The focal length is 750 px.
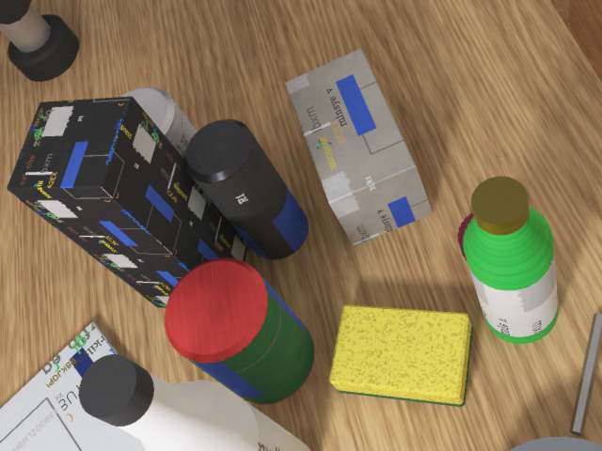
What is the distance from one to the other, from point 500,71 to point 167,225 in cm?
31.9

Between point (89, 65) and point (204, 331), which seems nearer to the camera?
point (204, 331)

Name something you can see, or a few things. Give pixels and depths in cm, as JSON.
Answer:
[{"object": "box", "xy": [120, 194], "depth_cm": 46.2}, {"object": "can", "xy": [246, 188], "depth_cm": 52.8}]

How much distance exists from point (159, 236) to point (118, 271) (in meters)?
0.084

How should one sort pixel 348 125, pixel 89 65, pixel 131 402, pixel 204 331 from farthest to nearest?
pixel 89 65 → pixel 348 125 → pixel 204 331 → pixel 131 402

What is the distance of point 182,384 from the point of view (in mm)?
403

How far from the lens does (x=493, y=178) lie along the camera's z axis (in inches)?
16.18

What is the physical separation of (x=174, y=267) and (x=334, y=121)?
0.541 ft

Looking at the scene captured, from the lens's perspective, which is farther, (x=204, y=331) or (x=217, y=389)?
(x=204, y=331)

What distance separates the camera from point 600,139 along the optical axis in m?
0.580

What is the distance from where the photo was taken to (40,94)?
32.19 inches

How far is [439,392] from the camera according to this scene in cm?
50.1

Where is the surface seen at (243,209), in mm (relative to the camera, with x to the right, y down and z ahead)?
(-42, -12, 545)

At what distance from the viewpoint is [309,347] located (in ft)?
1.833

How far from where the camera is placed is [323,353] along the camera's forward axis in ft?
1.870

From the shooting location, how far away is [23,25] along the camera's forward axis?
0.773 meters

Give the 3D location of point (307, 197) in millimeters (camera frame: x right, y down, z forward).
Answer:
(5, -24, 642)

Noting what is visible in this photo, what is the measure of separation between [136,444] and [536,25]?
481 millimetres
